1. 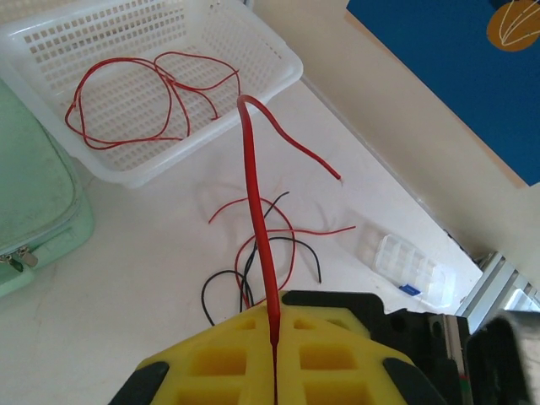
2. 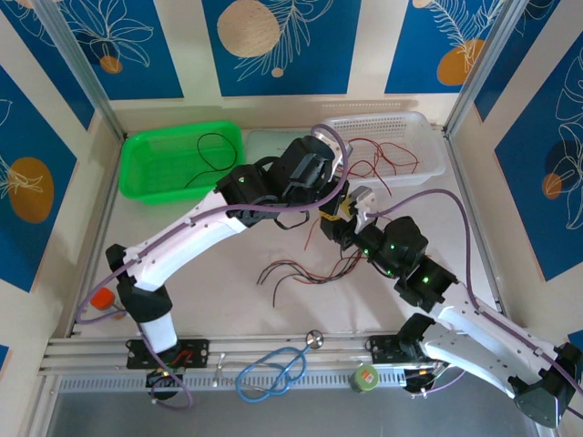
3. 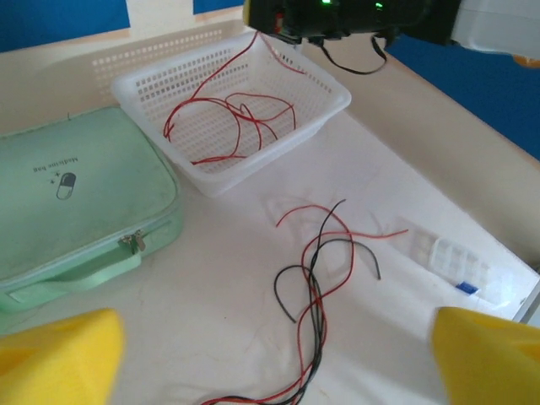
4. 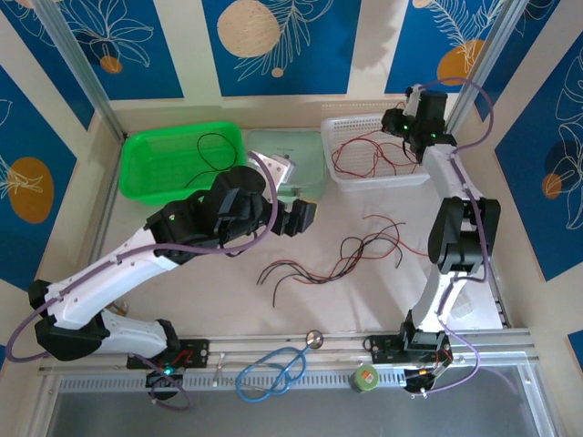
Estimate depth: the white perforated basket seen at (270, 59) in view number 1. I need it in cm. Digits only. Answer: 53.9
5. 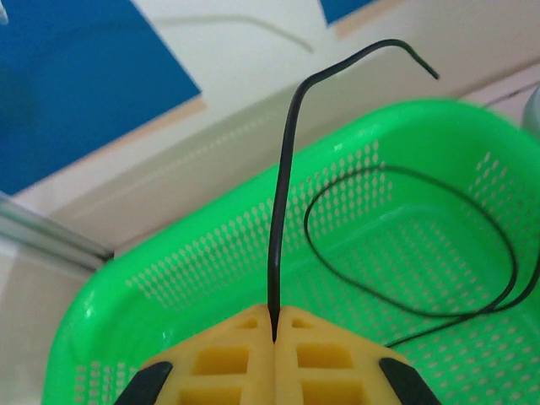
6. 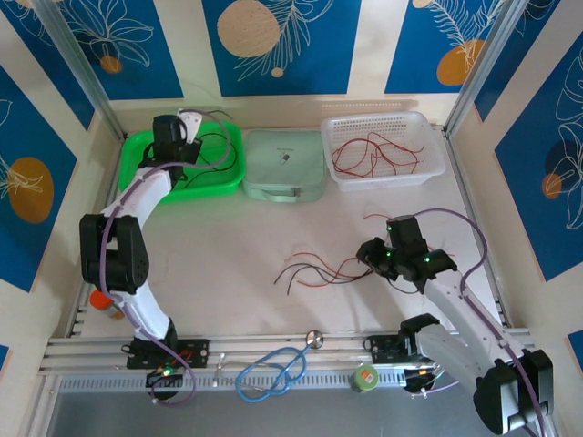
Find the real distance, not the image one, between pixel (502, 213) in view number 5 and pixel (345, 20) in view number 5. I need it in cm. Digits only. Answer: 19.3
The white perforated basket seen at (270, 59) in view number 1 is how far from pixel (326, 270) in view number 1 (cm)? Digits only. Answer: 34.7
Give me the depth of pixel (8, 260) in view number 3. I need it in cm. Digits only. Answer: 35.3
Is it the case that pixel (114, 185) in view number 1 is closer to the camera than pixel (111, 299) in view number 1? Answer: no
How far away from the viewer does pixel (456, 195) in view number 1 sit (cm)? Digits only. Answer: 59.7
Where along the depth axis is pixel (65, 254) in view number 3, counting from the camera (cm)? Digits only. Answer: 36.7
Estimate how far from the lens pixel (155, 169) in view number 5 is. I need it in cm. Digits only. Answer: 37.0
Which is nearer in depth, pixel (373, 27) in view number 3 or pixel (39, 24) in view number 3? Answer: pixel (373, 27) in view number 3
